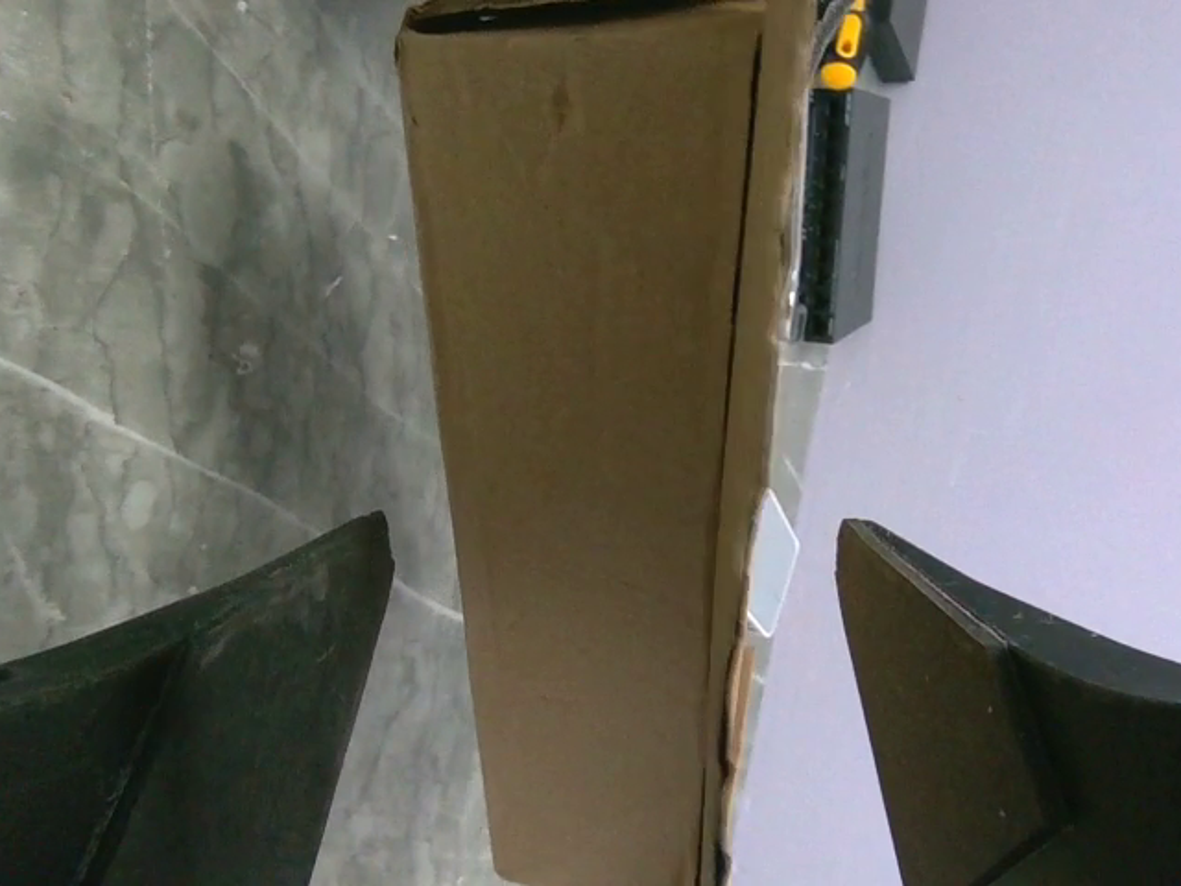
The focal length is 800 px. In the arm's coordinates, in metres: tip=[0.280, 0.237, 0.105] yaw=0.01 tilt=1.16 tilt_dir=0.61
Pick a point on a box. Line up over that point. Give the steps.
Box: at (604, 115)
Spot straight below the gripper: (261, 454)
Gap right in the image ≈ -0.025 m, ignoring height (the point only appears right of the landing spot because of the viewpoint)
Gap up in the image ≈ 0.071 m
Image right, in the arm's axes = (cos(yaw), sin(yaw)) = (cos(0.01), sin(0.01)) = (1.000, 0.010)
Image up, in the arm's axes = (-sin(yaw), cos(yaw)) = (-0.010, 1.000)
Move = gap right × image right + gap up × image up = -0.025 × (1.000, 0.010) + 0.071 × (-0.010, 1.000) = (-0.026, 0.071) m
Target = tip + move = (0.280, 0.237) + (-0.026, 0.071) = (0.254, 0.308) m
Distance to move = √((-0.026)² + 0.071²) = 0.076 m
Lined up already (within 0.02 m)? 0.076 ≥ 0.02, so no
